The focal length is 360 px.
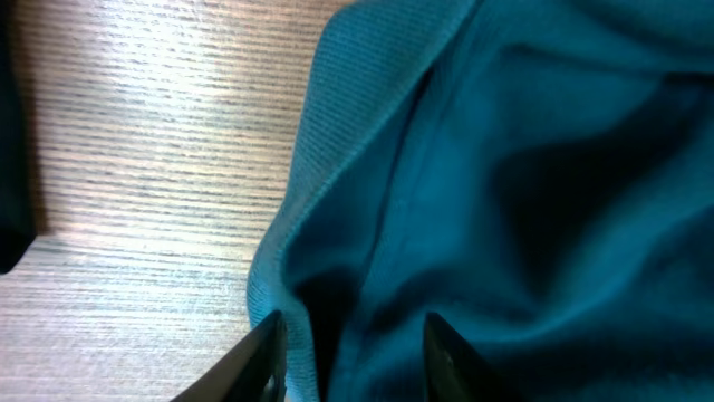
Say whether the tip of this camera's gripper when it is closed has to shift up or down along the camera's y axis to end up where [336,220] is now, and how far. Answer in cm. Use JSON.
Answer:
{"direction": "up", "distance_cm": 2.8}

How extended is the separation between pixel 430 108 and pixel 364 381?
10.5 centimetres

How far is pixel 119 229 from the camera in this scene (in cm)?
12.1

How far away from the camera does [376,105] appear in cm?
8.8

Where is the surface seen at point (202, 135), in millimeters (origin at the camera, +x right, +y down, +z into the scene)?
(-48, -21, 112)

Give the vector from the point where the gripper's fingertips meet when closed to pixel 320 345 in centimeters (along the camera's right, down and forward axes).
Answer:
(-1.3, 2.0, 4.0)

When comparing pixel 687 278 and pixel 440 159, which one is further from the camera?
pixel 687 278

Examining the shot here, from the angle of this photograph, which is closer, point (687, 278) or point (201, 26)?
point (201, 26)

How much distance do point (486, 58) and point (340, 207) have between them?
0.198 feet

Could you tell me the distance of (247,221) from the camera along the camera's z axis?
122 millimetres

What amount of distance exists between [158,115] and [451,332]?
0.103 m

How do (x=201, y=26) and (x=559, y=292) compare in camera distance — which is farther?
(x=559, y=292)

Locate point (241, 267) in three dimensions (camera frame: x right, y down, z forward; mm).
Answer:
(-41, 23, 128)

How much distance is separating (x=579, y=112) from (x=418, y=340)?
96mm

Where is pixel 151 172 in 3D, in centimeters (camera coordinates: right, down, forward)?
(-6.6, -0.9, 11.5)

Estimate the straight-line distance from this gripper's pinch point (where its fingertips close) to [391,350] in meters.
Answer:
0.051

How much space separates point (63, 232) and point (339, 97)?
10.5 centimetres

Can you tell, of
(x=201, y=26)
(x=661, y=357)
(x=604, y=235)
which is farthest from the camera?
(x=661, y=357)

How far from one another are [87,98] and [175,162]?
1.19 inches

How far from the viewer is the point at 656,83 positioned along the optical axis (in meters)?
0.109

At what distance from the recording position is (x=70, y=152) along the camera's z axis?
11.2 centimetres

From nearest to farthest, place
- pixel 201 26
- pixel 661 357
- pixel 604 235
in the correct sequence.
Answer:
pixel 201 26 → pixel 604 235 → pixel 661 357

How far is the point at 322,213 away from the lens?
109mm

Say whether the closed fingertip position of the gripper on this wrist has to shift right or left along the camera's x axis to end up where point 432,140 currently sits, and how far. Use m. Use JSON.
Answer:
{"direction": "right", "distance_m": 0.024}

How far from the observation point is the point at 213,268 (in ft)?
0.417

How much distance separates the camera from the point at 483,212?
0.122 meters

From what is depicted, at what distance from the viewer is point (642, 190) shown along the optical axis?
118mm
